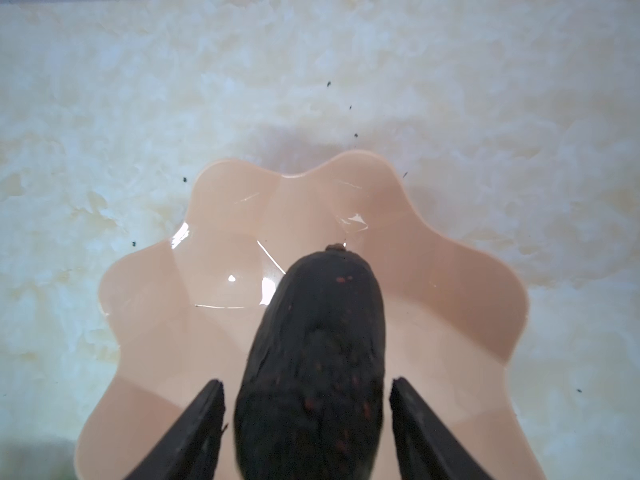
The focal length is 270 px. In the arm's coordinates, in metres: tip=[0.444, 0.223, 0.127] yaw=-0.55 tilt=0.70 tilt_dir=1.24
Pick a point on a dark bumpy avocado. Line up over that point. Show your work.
Dark bumpy avocado: at (311, 366)
Spot straight below the gripper: (301, 392)
Gap right in the image: about 0.006 m
Gap up in the image: about 0.012 m
Image right, in the arm's axes = (cos(yaw), sin(yaw)) = (cos(-0.55), sin(-0.55)) = (0.853, -0.523)
Image up, in the arm's axes = (-sin(yaw), cos(yaw)) = (0.523, 0.853)
Move = gap right * image right + gap up * image up = 0.006 * (0.853, -0.523) + 0.012 * (0.523, 0.853) = (0.011, 0.007) m
New position = tip + move = (0.444, 0.223) + (0.011, 0.007) = (0.455, 0.230) m
Distance to move = sqrt(0.011^2 + 0.007^2) = 0.013 m
Lined up before moving (within 0.02 m)? 0.013 < 0.02, so yes
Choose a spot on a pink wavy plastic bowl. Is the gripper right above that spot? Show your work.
Pink wavy plastic bowl: at (463, 299)
Spot straight below the gripper: (301, 392)
Gap right in the image: about 0.080 m
Gap up in the image: about 0.029 m
Image right, in the arm's axes = (cos(yaw), sin(yaw)) = (cos(-0.55), sin(-0.55)) = (0.853, -0.523)
Image up, in the arm's axes = (-sin(yaw), cos(yaw)) = (0.523, 0.853)
Move = gap right * image right + gap up * image up = 0.080 * (0.853, -0.523) + 0.029 * (0.523, 0.853) = (0.083, -0.017) m
New position = tip + move = (0.444, 0.223) + (0.083, -0.017) = (0.527, 0.206) m
Distance to move = sqrt(0.083^2 + (-0.017)^2) = 0.085 m
Lined up (within 0.02 m)? 0.085 >= 0.02, so no
